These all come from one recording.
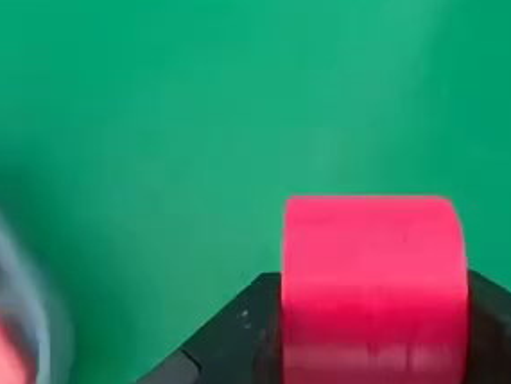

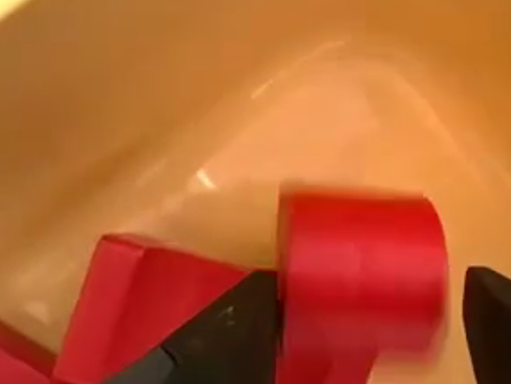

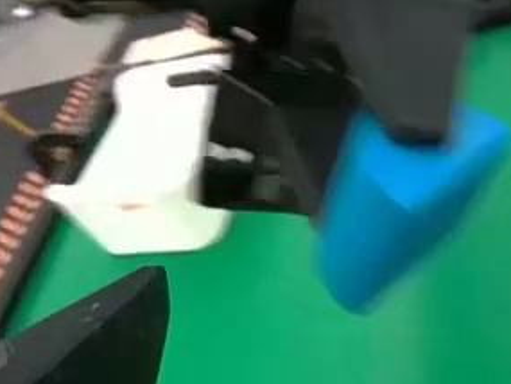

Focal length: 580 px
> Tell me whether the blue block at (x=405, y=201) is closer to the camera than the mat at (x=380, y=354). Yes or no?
yes
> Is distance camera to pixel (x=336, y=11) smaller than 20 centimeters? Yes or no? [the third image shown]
yes
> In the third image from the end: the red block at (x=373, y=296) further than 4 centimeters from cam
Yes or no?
yes
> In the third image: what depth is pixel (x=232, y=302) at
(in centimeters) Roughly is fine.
around 46 centimeters
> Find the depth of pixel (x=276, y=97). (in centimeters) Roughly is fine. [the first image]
around 24 centimeters
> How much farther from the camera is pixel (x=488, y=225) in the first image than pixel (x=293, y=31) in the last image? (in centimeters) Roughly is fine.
6 centimeters
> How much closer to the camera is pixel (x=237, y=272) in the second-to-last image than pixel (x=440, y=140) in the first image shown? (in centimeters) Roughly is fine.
14 centimeters
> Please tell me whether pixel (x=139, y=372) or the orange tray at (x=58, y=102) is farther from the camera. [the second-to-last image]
the orange tray at (x=58, y=102)
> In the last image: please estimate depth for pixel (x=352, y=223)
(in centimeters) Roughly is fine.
around 9 centimeters
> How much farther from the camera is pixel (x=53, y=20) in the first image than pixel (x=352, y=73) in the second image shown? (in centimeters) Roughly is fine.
10 centimeters
